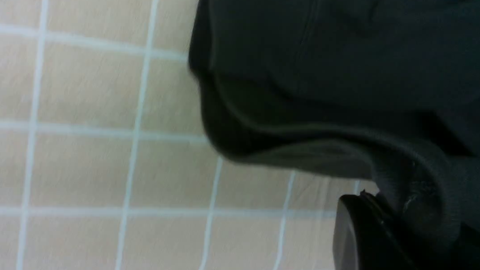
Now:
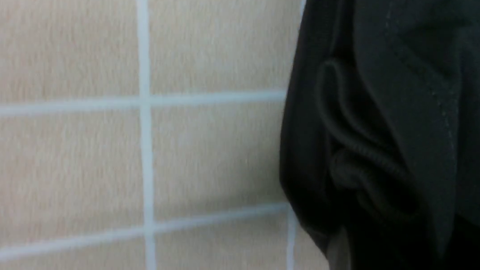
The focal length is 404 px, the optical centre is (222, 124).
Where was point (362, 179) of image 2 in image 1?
moved
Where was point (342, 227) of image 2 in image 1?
on the gripper
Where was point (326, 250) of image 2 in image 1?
on the gripper
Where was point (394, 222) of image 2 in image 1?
on the gripper
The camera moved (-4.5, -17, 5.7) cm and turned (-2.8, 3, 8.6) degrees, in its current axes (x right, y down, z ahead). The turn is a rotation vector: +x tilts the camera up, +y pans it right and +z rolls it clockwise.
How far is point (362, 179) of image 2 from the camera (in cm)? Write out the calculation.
In image 1: it moved, so can't triangulate
Estimated depth ≈ 10.7 cm
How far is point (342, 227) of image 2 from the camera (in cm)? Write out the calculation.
In image 1: it moves with the camera, so can't triangulate
Estimated depth ≈ 9.8 cm
